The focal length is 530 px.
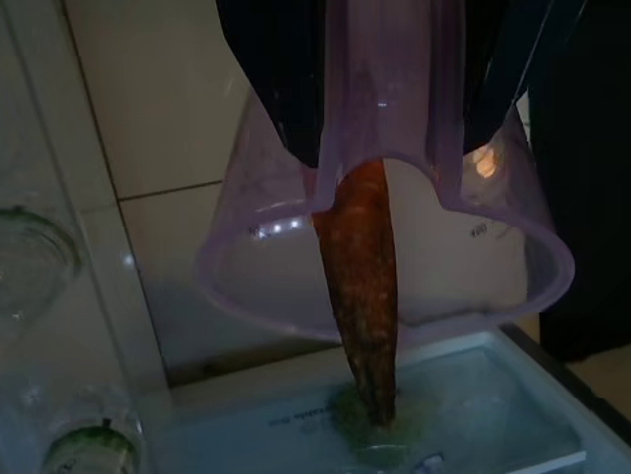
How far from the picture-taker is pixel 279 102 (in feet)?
0.27

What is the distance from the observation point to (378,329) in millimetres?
126

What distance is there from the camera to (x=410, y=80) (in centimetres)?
9.1

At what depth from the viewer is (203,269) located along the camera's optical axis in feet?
0.43

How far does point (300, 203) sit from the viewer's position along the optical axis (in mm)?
103

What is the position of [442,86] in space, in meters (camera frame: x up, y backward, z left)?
(0.025, -0.088, -0.021)

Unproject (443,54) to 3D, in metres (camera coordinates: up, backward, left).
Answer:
(0.030, -0.087, -0.021)

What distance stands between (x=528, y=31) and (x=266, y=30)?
1.35 inches

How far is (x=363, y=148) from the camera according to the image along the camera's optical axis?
9.5 centimetres

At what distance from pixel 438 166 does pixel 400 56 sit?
0.066ft

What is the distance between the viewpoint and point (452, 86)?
8.7cm

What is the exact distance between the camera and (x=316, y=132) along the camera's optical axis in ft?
0.29

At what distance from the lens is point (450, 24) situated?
3.30 inches

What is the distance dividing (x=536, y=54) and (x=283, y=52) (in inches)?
1.38

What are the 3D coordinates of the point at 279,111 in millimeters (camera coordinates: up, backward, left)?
(20, -84, 6)
